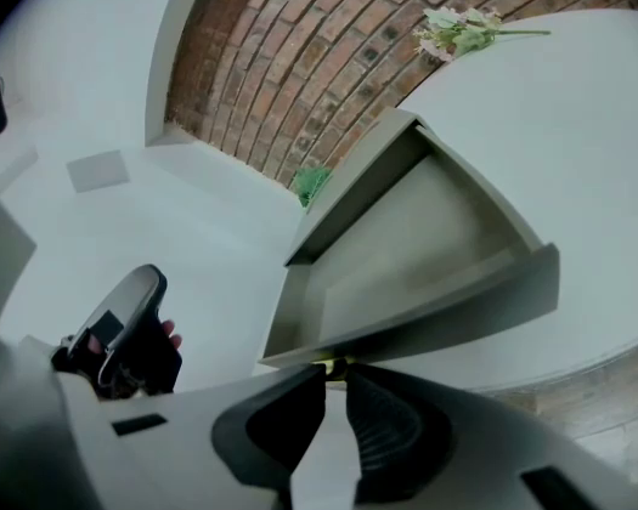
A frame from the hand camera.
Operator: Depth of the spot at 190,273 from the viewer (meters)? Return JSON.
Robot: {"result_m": 0.523}
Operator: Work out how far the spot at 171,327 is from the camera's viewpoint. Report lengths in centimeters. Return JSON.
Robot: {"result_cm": 16.2}
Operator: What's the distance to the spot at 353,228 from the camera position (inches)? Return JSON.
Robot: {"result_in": 7.8}
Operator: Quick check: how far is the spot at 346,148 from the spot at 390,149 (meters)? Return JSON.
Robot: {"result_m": 0.458}
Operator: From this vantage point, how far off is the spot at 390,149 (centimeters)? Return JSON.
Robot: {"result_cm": 14.4}
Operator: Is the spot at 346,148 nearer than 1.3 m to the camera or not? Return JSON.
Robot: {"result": true}
